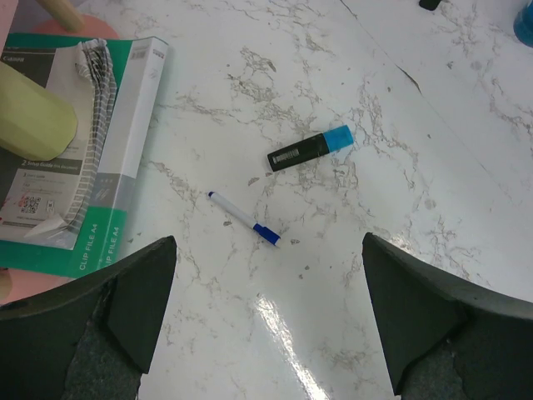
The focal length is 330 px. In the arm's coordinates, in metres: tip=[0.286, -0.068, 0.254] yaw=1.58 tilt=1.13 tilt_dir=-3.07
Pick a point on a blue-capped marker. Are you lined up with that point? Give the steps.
Blue-capped marker: at (331, 141)
Going straight down, the gripper lands at: (297, 267)
Error right in the picture ≈ 0.046 m
Error up in the picture ≈ 0.149 m
Picture right, in the arm's axes = (cos(yaw), sin(yaw)) = (cos(1.58), sin(1.58)) = (-0.009, 1.000)
Picture up, in the arm's axes = (-sin(yaw), cos(yaw)) = (-1.000, -0.009)
Move = error right × picture right + error up × picture up = 0.046 × (-0.009, 1.000) + 0.149 × (-1.000, -0.009) = (-0.149, 0.045) m
New position = tip + move = (0.286, -0.068) + (-0.149, 0.045) = (0.137, -0.023) m
Length of the move = √((-0.149)² + 0.045²) = 0.156 m
Lined up (within 0.02 m)? 0.156 ≥ 0.02, so no
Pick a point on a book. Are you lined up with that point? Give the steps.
Book: at (137, 58)
Going straight down, the gripper lands at: (297, 267)
Error right in the picture ≈ -0.198 m
Error up in the picture ≈ 0.267 m
Picture right, in the arm's axes = (cos(yaw), sin(yaw)) = (cos(1.58), sin(1.58)) = (-0.009, 1.000)
Picture up, in the arm's axes = (-sin(yaw), cos(yaw)) = (-1.000, -0.009)
Move = error right × picture right + error up × picture up = -0.198 × (-0.009, 1.000) + 0.267 × (-1.000, -0.009) = (-0.265, -0.200) m
New position = tip + move = (0.286, -0.068) + (-0.265, -0.200) = (0.021, -0.268) m
Length of the move = √((-0.265)² + (-0.200)²) = 0.332 m
Lined up (within 0.02 m)? 0.332 ≥ 0.02, so no
